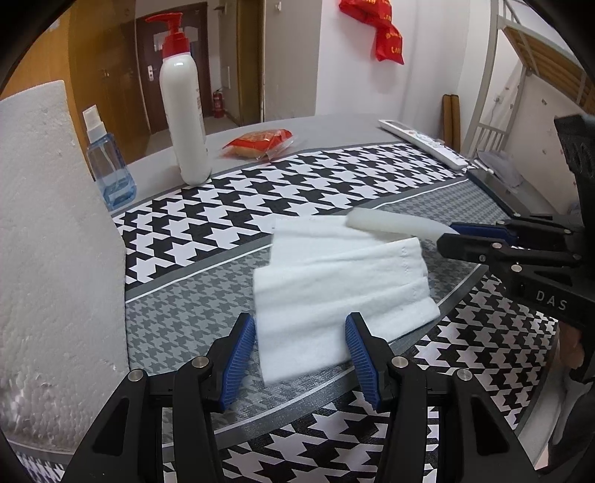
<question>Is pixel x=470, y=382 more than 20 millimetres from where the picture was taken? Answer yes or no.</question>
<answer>Yes</answer>
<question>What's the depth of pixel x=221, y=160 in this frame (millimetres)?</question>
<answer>260 millimetres</answer>
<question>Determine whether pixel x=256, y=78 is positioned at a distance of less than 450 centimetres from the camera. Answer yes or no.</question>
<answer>Yes</answer>
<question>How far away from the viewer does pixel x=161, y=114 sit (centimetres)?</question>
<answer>243.7 centimetres</answer>
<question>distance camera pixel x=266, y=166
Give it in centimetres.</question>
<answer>24.8 centimetres</answer>
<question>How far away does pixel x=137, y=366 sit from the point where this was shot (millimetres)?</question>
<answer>104 millimetres</answer>
